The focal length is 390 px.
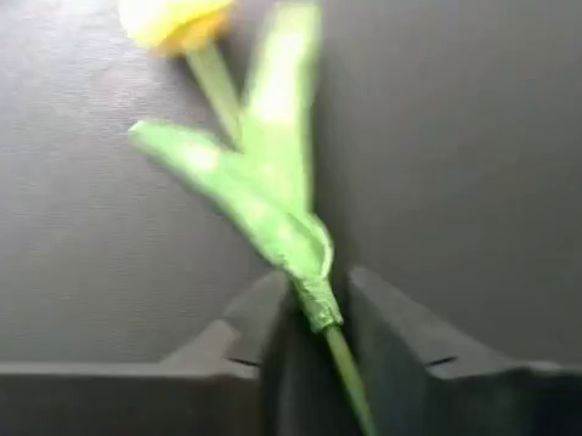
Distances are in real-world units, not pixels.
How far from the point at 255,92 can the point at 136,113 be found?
0.143ft

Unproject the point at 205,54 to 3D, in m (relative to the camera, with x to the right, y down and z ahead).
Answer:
(-0.031, -0.061, 0.145)

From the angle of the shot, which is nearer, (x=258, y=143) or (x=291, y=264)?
(x=291, y=264)

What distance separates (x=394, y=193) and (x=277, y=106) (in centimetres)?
4.8

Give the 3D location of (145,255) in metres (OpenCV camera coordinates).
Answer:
(-0.042, 0.011, 0.113)

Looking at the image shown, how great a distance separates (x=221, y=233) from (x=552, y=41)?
0.114m

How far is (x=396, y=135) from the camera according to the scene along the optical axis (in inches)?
4.53

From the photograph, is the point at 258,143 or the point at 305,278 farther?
the point at 258,143

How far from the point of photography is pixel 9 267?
0.124 m

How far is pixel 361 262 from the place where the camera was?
0.100 metres

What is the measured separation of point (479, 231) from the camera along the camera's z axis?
100mm

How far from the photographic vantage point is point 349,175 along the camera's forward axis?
4.38 inches

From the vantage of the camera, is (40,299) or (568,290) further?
(40,299)

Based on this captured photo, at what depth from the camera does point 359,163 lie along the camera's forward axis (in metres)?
0.112

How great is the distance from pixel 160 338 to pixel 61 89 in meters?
0.113

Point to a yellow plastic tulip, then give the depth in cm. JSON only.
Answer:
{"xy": [314, 284], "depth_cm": 9.9}

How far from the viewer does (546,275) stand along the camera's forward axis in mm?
93

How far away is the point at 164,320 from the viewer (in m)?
0.105
